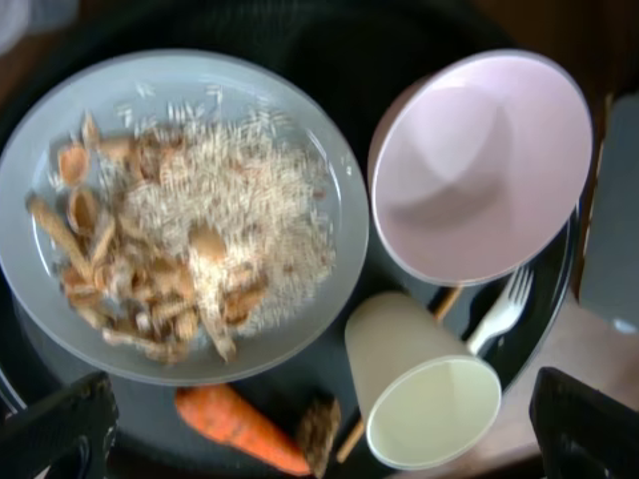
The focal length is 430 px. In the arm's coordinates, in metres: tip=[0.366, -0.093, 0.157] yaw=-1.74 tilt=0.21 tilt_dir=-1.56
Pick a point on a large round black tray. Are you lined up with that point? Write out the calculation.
Large round black tray: at (354, 47)
Where the gripper would land: (267, 189)
Error right in the picture ≈ 0.049 m
Error up in the picture ≈ 0.070 m
Picture right, in the arm's axes = (cos(yaw), sin(yaw)) = (cos(-1.74), sin(-1.74)) = (-0.168, -0.986)
Picture up, in the arm's axes = (-sin(yaw), cos(yaw)) = (0.986, -0.168)
Move = error right × picture right + error up × picture up = 0.049 × (-0.168, -0.986) + 0.070 × (0.986, -0.168) = (0.061, -0.060) m
Goal = tip + move = (0.366, -0.093) + (0.061, -0.060) = (0.427, -0.153) m
Distance to move = √(0.061² + (-0.060)²) = 0.086 m
Lined up (within 0.02 m)? 0.086 ≥ 0.02, so no
